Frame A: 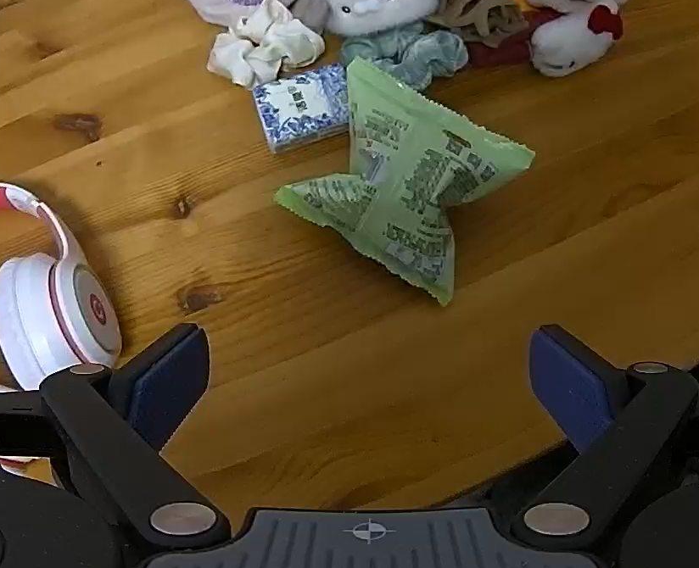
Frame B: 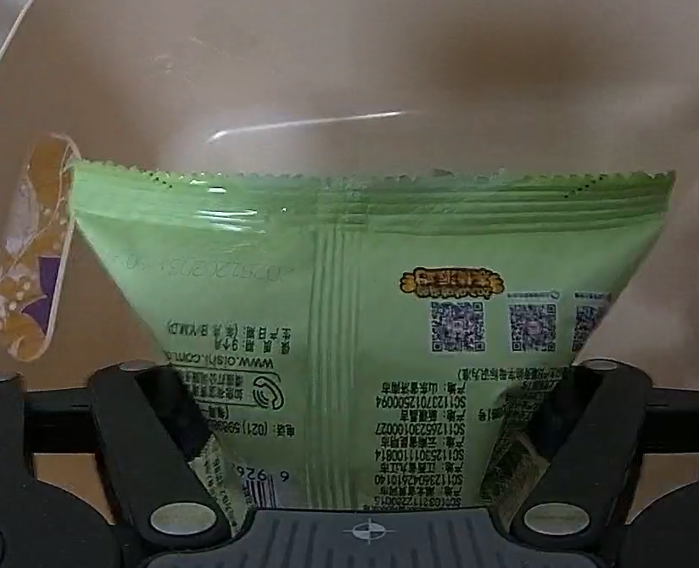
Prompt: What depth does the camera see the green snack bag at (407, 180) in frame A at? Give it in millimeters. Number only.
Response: 337

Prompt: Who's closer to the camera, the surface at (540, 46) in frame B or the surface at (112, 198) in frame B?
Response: surface at (112, 198) in frame B

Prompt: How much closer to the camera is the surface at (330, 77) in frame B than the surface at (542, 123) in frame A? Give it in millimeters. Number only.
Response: 166

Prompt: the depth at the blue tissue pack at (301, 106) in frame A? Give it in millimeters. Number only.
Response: 403

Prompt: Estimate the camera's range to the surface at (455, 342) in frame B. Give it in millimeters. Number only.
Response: 99

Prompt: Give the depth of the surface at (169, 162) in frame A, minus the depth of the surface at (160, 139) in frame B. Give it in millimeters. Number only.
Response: 156

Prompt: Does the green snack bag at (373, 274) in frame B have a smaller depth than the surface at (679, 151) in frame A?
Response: Yes

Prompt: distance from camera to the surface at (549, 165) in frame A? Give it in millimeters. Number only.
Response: 411

